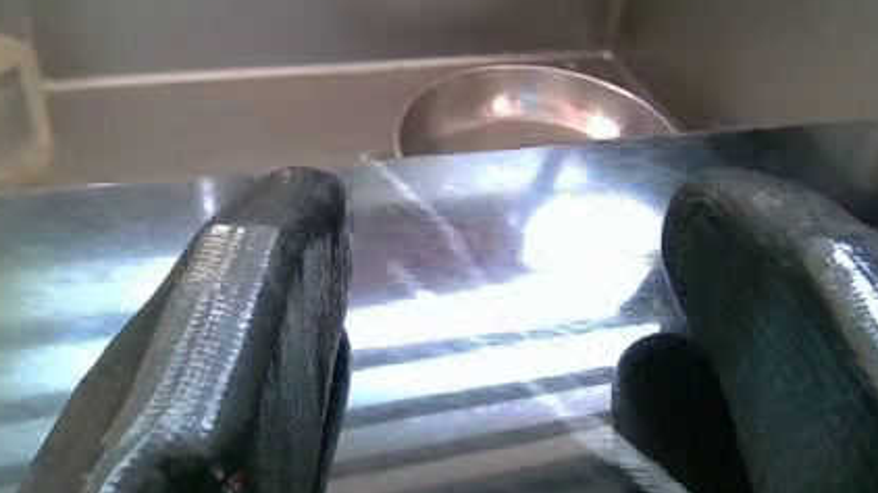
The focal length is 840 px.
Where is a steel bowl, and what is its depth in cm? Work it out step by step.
Location: (510, 107)
Opposite edges: (404, 114), (638, 97)
Size in pixels = √((638 − 404)² + (114 − 97)²) = 235 px
True size ≈ 15.4 cm
Depth = focal length × true size ÷ size in pixels = 840 × 15.4 ÷ 235 = 55.0 cm
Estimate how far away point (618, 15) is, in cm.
61.9
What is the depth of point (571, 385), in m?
0.101
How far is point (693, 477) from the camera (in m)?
0.091
